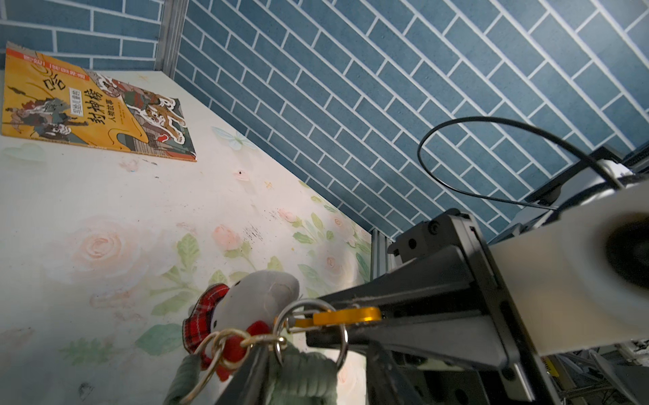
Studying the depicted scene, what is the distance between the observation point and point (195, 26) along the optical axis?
1.818 feet

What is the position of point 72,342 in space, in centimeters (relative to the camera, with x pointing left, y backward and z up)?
(22.2, -20.6, -10.6)

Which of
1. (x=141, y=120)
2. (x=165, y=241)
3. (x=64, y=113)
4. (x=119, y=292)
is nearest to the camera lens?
(x=119, y=292)

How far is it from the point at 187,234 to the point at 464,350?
13.75 inches

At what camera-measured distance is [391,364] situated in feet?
0.246

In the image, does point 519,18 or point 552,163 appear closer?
point 519,18

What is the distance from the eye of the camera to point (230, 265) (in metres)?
0.344

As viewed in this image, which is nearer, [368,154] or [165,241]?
[165,241]

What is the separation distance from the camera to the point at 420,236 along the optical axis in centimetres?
14.8

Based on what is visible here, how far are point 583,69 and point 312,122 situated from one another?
554 millimetres

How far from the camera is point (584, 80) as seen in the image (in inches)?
17.67

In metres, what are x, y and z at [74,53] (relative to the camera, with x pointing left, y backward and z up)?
(0.456, -0.429, 0.291)

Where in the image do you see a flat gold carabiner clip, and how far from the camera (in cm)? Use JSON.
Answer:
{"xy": [345, 316], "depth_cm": 9.9}

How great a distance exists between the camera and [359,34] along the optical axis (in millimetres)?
492

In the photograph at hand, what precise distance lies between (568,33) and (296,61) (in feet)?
1.743

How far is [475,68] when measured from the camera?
0.476m

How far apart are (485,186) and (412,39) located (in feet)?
1.224

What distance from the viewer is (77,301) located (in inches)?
8.83
